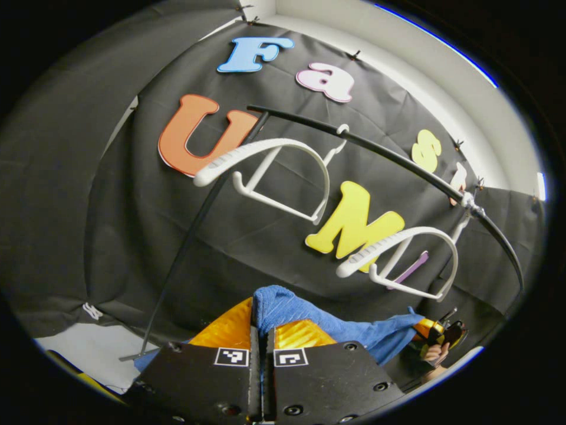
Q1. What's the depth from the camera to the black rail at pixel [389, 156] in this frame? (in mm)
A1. 228 mm, roughly.

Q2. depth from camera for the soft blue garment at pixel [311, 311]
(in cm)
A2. Roughly 11.6 cm.

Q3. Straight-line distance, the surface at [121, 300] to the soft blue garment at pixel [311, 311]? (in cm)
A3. Roughly 100.8 cm.

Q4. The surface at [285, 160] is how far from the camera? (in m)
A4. That's 0.524 m.

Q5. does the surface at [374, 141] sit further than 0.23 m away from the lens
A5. yes

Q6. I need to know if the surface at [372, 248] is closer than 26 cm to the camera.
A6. yes

